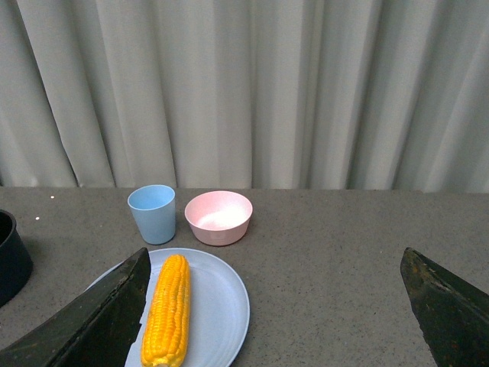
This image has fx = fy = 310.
Suppose someone pokes the blue cup so it slides left in the picture; does it go away from the centre or toward the centre of the frame? away from the centre
With image rows numbered from the top starting at zero, is the row number of the blue cup smaller than that of the corn? yes
If this photo were cut into a left photo and a right photo, which one, right or left, would the corn mostly fit into? left
Would the centre of the photo get closer to the corn if the corn were nudged slightly leftward? no
Splitting the photo into two halves along a vertical line through the gripper, is the blue cup found in the right or left part? left
